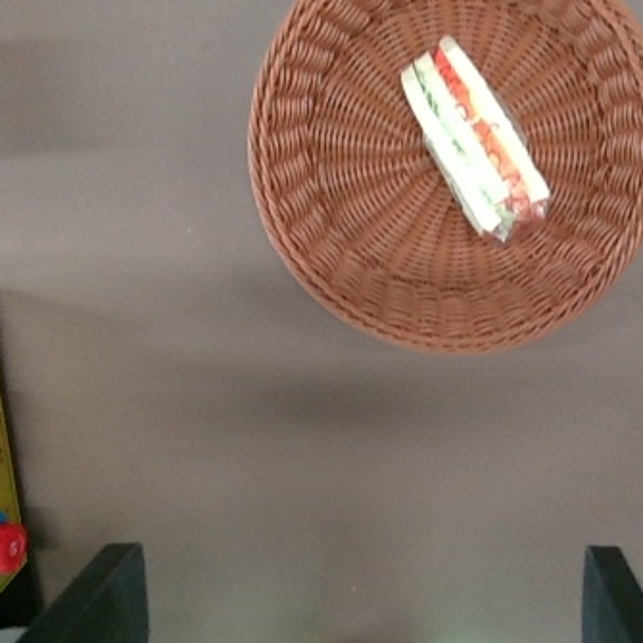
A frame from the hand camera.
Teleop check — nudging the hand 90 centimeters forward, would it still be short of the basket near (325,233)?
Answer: no
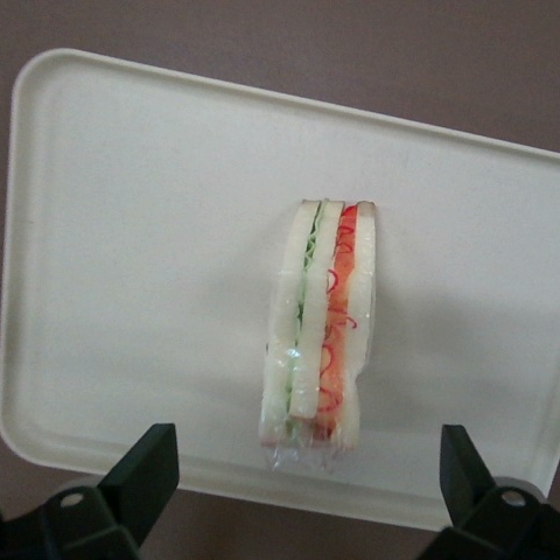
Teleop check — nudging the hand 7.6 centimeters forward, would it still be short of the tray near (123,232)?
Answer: yes
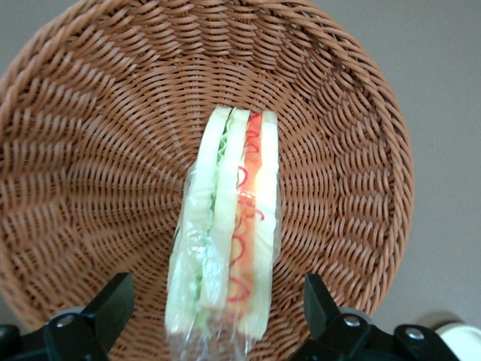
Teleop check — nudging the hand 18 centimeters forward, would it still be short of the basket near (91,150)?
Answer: no
